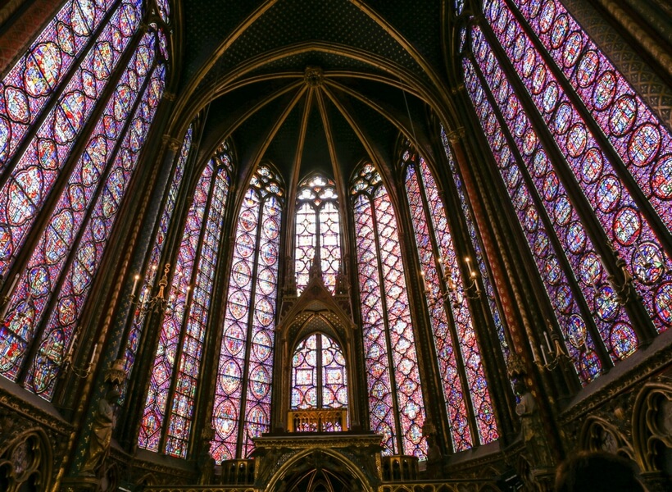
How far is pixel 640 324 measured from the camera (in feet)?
23.3

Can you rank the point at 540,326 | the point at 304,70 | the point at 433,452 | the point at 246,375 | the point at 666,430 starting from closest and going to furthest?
the point at 666,430 → the point at 540,326 → the point at 433,452 → the point at 246,375 → the point at 304,70

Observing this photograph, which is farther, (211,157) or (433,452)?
(211,157)

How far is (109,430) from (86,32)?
8.01 meters

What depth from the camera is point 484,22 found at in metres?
12.7

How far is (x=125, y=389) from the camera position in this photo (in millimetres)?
11156

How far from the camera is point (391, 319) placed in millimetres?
16141

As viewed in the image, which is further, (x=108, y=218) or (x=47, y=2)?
(x=108, y=218)

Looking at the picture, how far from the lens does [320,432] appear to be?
10.9 metres

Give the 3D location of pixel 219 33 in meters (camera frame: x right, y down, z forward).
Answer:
(-3.63, -6.61, 15.16)

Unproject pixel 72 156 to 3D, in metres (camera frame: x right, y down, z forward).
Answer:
(-5.09, -1.73, 9.42)

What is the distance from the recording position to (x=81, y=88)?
32.7 feet

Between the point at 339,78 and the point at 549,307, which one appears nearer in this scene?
the point at 549,307

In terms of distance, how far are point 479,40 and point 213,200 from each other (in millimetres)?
10023

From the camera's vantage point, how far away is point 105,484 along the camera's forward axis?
9336 millimetres

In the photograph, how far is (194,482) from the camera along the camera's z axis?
39.8ft

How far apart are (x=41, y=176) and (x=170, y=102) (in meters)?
6.45

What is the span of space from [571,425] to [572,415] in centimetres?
20

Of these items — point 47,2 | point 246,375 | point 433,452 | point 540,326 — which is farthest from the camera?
point 246,375

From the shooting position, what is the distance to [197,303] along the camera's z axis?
49.4 ft

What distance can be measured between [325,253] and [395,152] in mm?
4853

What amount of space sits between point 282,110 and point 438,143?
649cm

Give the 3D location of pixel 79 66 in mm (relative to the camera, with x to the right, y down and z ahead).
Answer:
(-5163, -3626, 9828)
